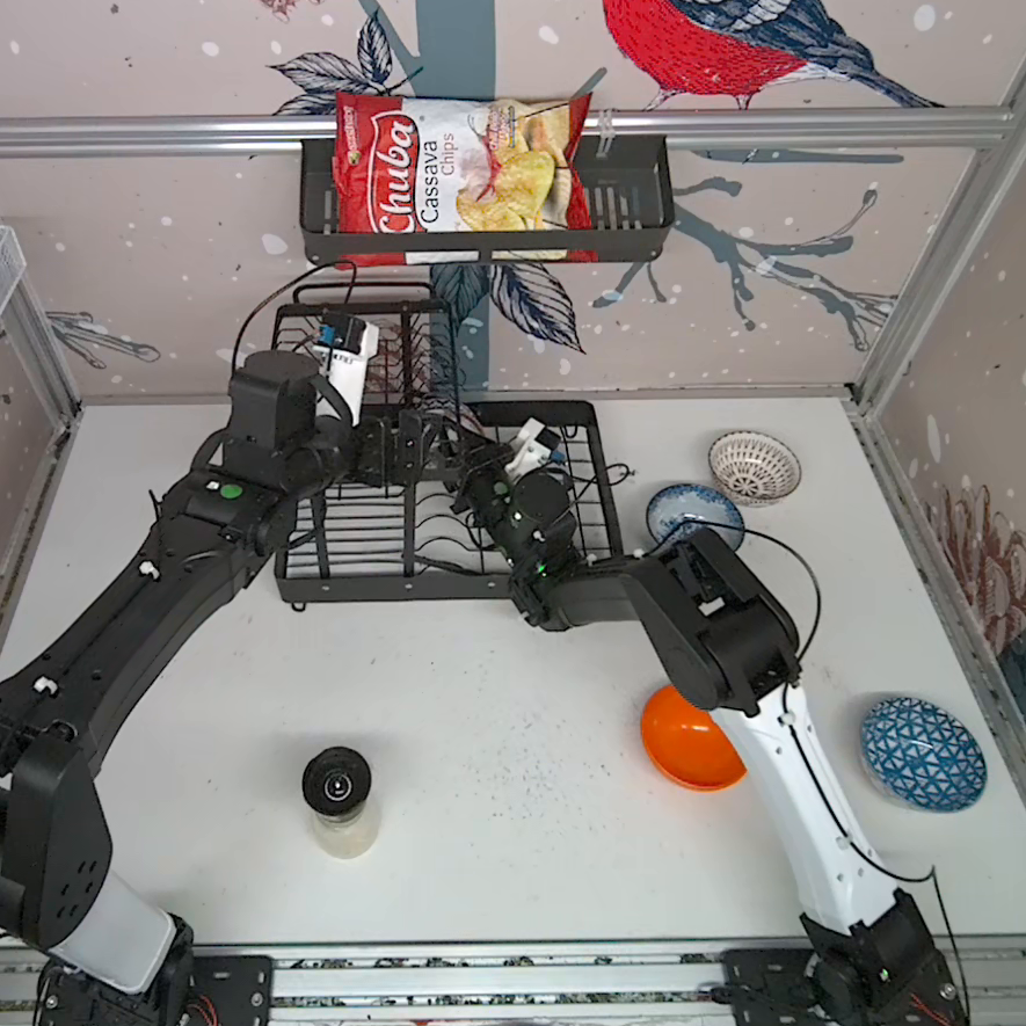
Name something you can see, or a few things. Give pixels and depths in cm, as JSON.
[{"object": "blue geometric patterned bowl", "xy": [909, 744], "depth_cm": 88.8}, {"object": "white brown lattice bowl", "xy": [756, 468], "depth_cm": 113.4}, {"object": "black lid jar", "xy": [336, 780], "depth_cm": 76.1}]
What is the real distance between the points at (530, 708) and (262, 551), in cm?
44.5
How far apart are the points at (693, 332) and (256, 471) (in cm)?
80.7
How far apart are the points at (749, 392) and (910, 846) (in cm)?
66.7
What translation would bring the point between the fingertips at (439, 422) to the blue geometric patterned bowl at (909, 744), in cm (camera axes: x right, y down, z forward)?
49.2, 34.7, -13.3
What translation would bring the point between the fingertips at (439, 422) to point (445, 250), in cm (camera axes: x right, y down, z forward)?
0.5, -18.4, -9.3
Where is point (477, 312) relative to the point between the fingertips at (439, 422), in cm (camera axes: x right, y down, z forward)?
5.6, -16.6, 17.7
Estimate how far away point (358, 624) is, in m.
1.014
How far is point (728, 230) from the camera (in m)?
1.107
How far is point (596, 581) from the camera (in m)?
0.783
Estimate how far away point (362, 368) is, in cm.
73.5
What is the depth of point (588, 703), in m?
0.936
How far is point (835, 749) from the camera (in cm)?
89.0
